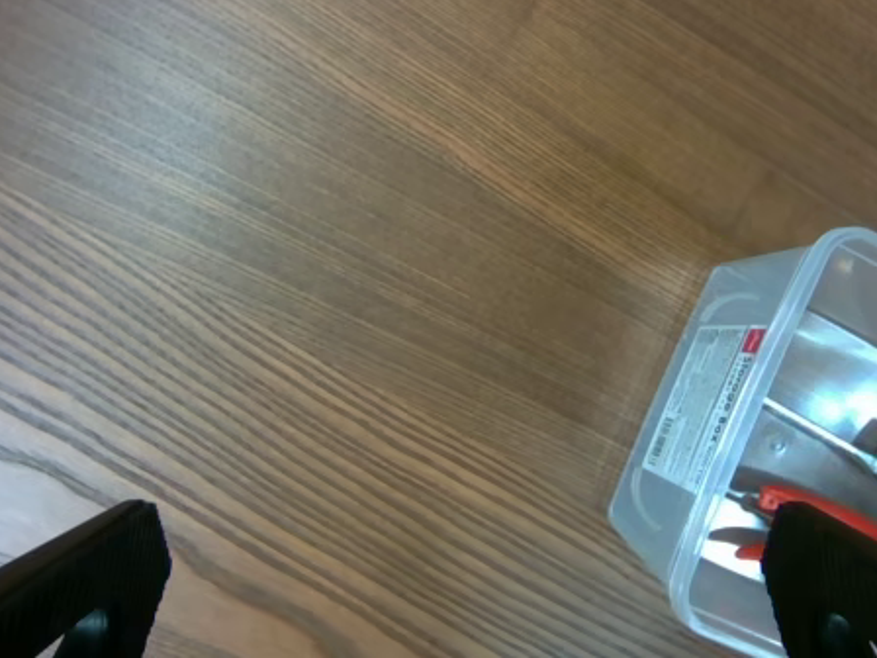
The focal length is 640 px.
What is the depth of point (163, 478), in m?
0.31
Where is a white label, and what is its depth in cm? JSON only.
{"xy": [719, 361], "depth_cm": 30.1}
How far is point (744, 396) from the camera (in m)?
0.26
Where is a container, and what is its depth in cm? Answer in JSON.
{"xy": [836, 331], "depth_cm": 37.5}
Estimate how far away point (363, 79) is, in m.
0.32
